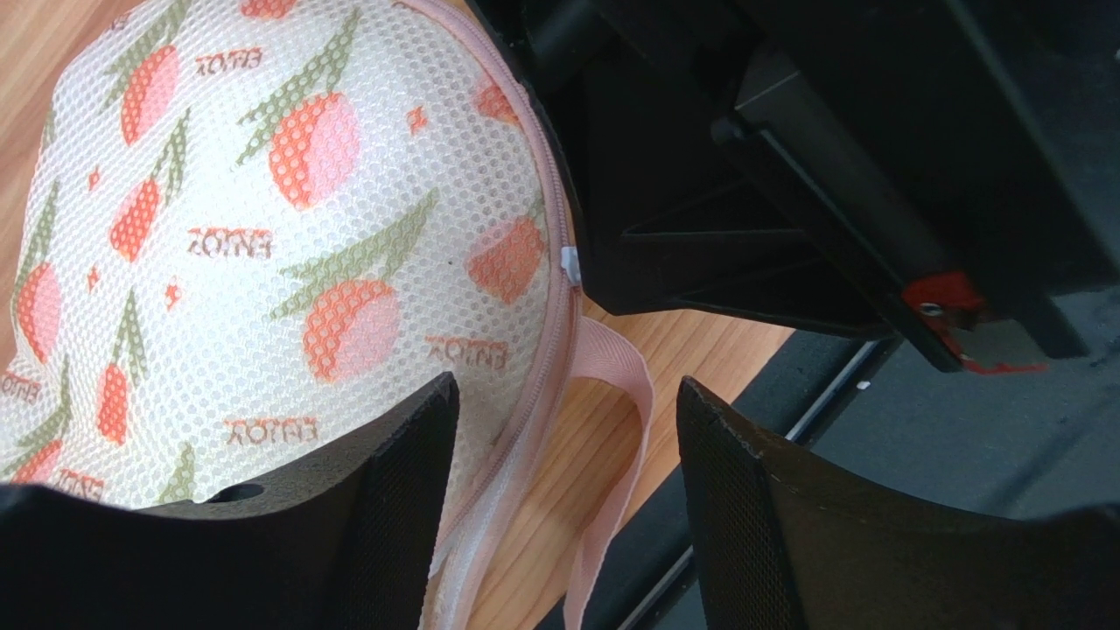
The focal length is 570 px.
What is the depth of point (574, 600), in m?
0.191
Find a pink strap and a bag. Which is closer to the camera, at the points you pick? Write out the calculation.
Pink strap: pixel (608, 357), depth ≈ 19.0 cm
Bag: pixel (297, 250), depth ≈ 14.5 cm
Compare the depths: 14.5 < 19.0
Closer to the camera: bag
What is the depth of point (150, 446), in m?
0.147
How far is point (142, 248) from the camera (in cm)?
15.0
